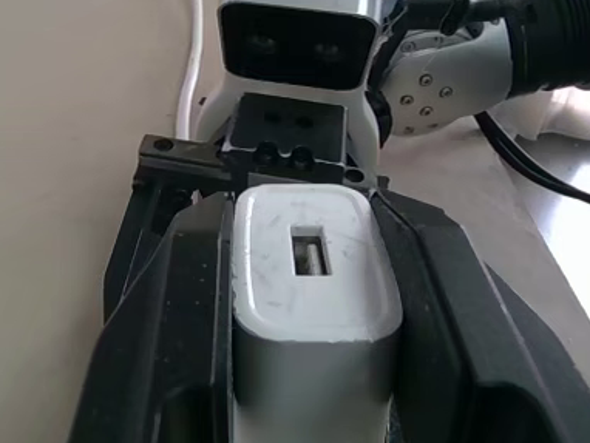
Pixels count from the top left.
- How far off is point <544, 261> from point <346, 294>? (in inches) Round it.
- 8 in
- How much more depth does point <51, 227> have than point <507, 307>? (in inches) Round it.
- 6 in
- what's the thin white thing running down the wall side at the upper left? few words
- a white cable
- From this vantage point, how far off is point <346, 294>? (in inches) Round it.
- 3 in
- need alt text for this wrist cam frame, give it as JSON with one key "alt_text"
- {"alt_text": "Black gripper jaws around a white rounded block with a small rectangular slot, with white and black robot hardware behind"}
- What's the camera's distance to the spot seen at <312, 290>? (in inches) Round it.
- 3 in
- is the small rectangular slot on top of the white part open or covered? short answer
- open
